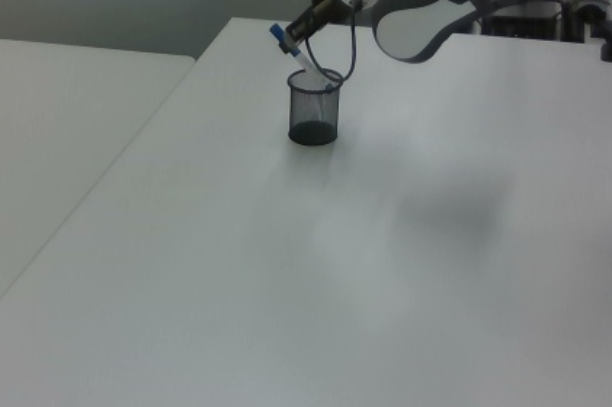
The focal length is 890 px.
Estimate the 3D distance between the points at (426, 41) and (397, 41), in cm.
3.6
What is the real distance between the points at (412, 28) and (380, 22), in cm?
4.6
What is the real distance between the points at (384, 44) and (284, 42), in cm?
28.2
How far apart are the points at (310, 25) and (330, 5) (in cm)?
5.1
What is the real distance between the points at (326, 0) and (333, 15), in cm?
2.4
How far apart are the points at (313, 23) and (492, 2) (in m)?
0.322
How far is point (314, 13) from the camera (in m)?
1.309
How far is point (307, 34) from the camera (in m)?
1.365
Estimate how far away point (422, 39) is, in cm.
111.9
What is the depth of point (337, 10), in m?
1.281
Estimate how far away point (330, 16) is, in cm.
129.7
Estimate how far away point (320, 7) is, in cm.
129.5
